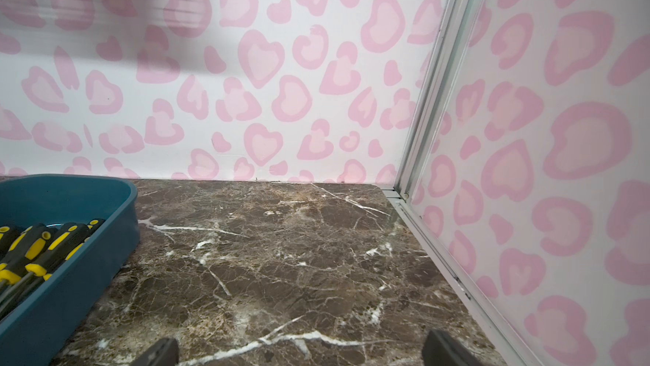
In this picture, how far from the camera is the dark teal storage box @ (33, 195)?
It's about 12.2 inches away.

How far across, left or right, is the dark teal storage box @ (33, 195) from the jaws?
It's 13.1 inches left.

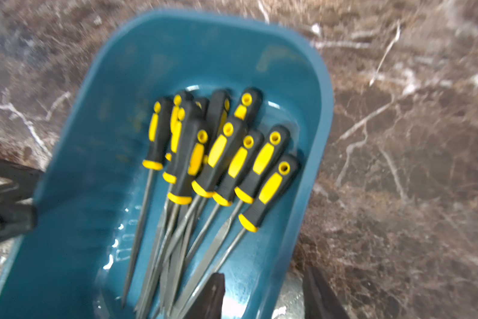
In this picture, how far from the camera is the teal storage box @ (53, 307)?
It's about 5.9 inches away.

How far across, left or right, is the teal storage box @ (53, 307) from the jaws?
It's 6.0 inches left.

